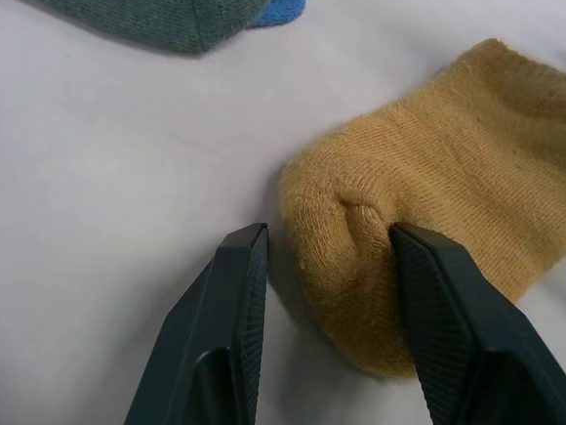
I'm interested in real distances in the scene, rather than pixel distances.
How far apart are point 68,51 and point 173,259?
0.247ft

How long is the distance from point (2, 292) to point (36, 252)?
0.010 meters

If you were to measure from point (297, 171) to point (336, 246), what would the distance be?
26 mm

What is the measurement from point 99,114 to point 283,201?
58 millimetres

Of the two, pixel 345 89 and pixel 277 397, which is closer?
pixel 277 397

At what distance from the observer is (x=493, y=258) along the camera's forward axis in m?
0.111

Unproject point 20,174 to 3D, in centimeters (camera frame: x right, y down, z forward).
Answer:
(-6.5, -0.9, 9.5)

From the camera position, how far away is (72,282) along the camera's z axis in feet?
0.280

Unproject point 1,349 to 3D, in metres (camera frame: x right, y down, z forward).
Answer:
(-0.055, 0.027, 0.076)

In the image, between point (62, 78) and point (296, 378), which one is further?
point (62, 78)

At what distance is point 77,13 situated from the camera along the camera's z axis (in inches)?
4.81

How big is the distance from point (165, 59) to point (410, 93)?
85mm

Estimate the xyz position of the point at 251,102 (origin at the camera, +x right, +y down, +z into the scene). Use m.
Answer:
(-0.010, -0.035, 0.122)

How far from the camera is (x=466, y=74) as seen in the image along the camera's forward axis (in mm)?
157

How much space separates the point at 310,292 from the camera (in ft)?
0.312

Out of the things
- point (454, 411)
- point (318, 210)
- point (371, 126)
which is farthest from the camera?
point (371, 126)

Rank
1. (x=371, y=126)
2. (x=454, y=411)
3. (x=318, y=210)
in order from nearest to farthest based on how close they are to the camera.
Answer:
1. (x=454, y=411)
2. (x=318, y=210)
3. (x=371, y=126)

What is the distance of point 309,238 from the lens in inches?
3.90

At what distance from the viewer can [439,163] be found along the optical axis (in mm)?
127

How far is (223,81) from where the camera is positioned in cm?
12.5

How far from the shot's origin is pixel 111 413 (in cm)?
7.5

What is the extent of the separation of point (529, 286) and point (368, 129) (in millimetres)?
69

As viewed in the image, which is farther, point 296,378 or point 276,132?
point 276,132
